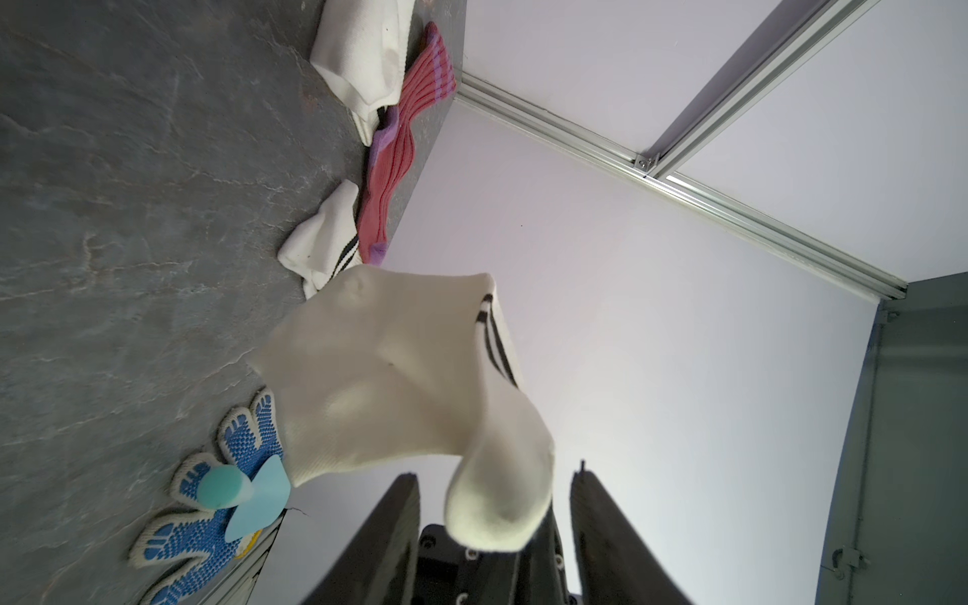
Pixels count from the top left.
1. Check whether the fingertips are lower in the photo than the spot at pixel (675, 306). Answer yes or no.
Yes.
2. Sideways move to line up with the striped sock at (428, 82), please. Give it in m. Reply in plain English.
The left-right offset of the striped sock at (428, 82) with respect to the end effector is 0.06 m left.
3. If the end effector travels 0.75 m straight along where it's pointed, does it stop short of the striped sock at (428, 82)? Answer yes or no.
no
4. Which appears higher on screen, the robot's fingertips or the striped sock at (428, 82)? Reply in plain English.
The striped sock at (428, 82) is higher in the image.
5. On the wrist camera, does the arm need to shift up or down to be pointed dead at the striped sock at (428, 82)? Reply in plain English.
For the jaws to point directly at the striped sock at (428, 82), the camera frame direction is up.
